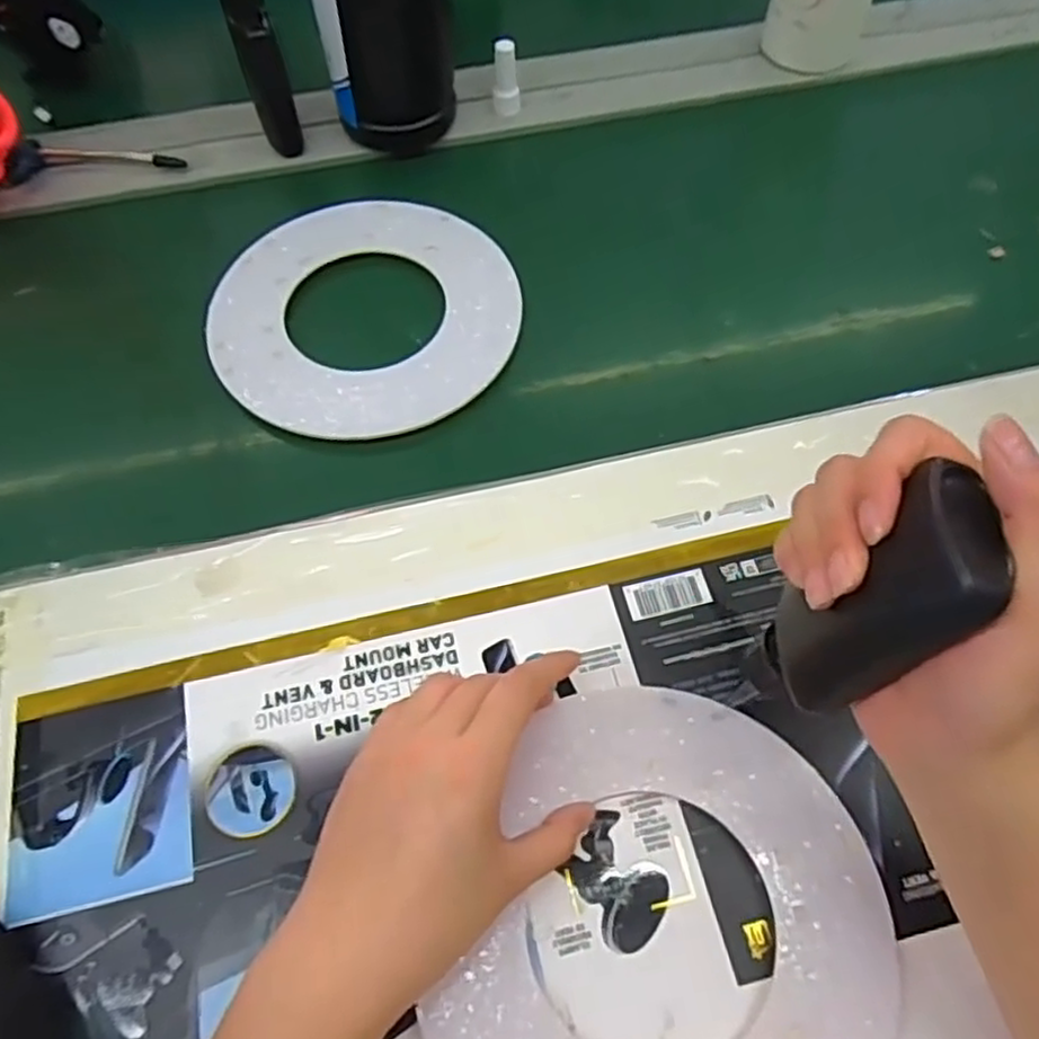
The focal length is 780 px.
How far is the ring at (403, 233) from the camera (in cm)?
49.6
